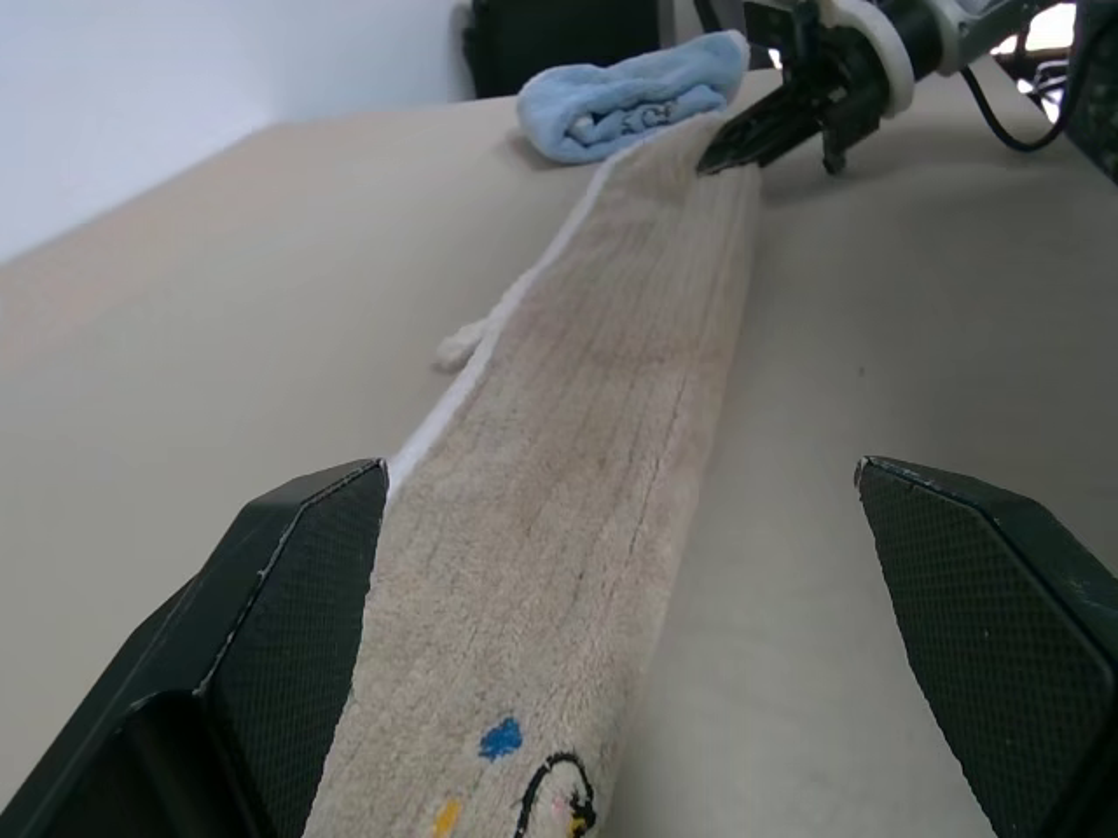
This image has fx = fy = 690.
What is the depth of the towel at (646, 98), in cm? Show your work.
Real size ≈ 17.3 cm
Edge pixels: (520, 126), (740, 78)
Size in the image = √((740 - 520)² + (126 - 78)²) = 225 px
Depth = focal length · real size / size in the image = 690 · 17.3 / 225 = 53.1 cm
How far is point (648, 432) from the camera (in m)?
0.232
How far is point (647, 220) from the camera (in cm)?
36.6
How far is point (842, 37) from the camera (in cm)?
35.4
